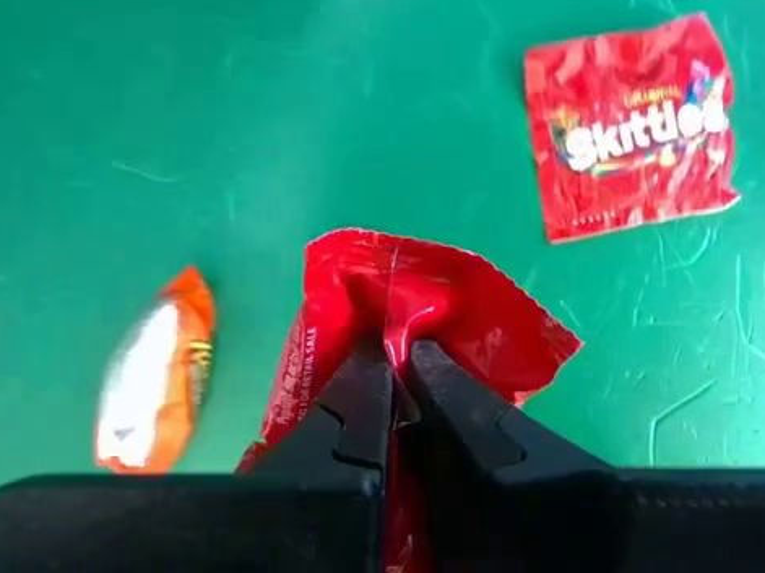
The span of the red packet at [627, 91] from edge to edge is 7.3 centimeters.
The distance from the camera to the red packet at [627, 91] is 19.8 centimeters.
